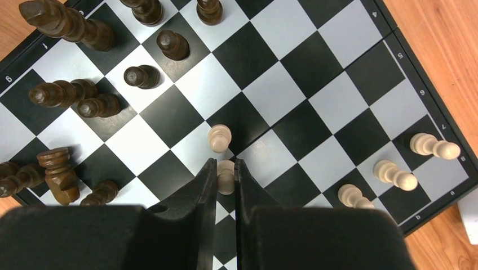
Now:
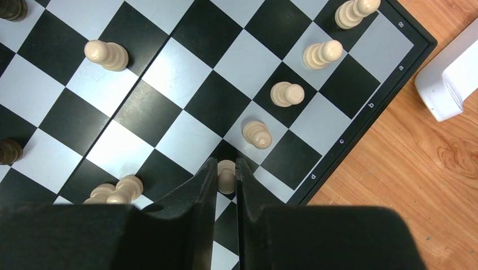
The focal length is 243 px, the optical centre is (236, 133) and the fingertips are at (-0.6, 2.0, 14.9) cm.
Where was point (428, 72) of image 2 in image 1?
[474, 203]
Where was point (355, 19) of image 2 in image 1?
[429, 152]
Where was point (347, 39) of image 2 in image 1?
[414, 160]
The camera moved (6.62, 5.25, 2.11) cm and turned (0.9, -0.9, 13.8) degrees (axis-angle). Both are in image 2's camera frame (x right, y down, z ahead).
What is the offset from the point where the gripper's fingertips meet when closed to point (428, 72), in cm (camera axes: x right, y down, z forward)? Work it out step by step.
Same point in image 1: (474, 203)
Lens distortion: small
Corrected for the turn = (474, 203) rotated by (-0.9, 0.9, -13.8) degrees = (493, 148)
Disparity in y = 148 - 72 = 76 px
Pixels from centre = 148 - 133 = 15 px
Depth = (focal length * move down - pixels from centre * move ahead) / disparity = (243 * 5.25 - 15 * 2.11) / 76 = (1275.75 - 31.65) / 76 = 1244.1 / 76 = 16.4 cm
Right of the camera: about 13.1 cm
Down from the camera: about -4.2 cm
Offset = (right, down, depth) - fingertips = (13.1, -4.2, 16.4) - (-0.6, 2.0, 14.9) = (13.7, -6.2, 1.5) cm
Is that point where the fingertips would close? no
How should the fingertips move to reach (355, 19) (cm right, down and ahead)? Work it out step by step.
Same point in image 1: (429, 152)
Lens distortion: small
Corrected for the turn = (429, 152) rotated by (-0.9, 0.9, -13.8) degrees = (435, 108)
Disparity in y = 108 - 19 = 89 px
Pixels from centre = 108 - 133 = -25 px
Depth = (focal length * move down - pixels from centre * move ahead) / disparity = (243 * 5.25 - (-25) * 2.11) / 89 = (1275.75 - (-52.75)) / 89 = 1328.5 / 89 = 14.9 cm
Right of the camera: about 7.4 cm
Down from the camera: about -7.1 cm
Offset = (right, down, depth) - fingertips = (7.4, -7.1, 14.9) - (-0.6, 2.0, 14.9) = (8.0, -9.1, 0.0) cm
Is that point where the fingertips would close? no
